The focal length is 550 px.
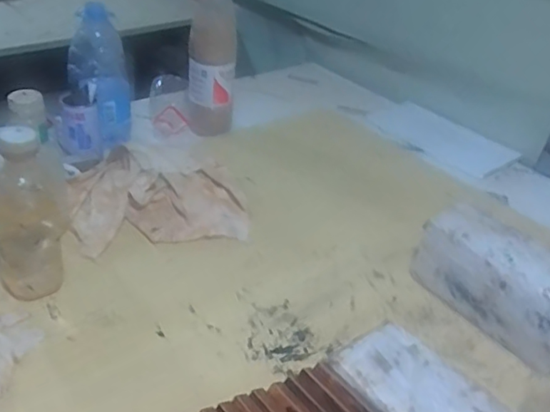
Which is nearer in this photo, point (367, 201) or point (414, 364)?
point (414, 364)

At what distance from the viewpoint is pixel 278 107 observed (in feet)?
3.868

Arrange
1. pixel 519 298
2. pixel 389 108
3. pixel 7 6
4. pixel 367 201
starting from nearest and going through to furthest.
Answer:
pixel 519 298
pixel 367 201
pixel 389 108
pixel 7 6

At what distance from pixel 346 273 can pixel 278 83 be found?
0.671 meters

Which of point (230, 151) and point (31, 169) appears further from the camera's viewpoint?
point (230, 151)

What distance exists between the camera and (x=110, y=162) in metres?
0.846

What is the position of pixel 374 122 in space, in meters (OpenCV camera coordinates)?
(0.211, -0.179, 1.188)

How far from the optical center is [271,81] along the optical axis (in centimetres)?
131.0

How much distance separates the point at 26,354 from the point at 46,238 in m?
0.129

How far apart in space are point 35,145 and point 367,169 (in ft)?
2.110

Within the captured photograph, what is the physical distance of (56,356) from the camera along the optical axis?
1.936 ft

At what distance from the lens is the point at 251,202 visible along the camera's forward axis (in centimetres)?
87.2

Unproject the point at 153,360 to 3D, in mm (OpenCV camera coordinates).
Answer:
(-135, 171, 596)

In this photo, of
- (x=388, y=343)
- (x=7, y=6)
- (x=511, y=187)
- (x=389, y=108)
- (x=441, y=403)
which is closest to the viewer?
(x=441, y=403)

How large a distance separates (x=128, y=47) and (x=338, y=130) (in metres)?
0.774

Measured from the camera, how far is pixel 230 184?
35.03 inches

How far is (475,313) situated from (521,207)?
0.392 m

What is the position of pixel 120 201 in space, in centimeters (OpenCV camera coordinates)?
(-22.5, -0.7, 78.4)

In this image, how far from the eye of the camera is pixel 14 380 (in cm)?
55.4

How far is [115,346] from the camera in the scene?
0.609m

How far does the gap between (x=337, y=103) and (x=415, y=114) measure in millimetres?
172

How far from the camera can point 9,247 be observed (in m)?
0.607

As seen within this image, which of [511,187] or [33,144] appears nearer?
[33,144]
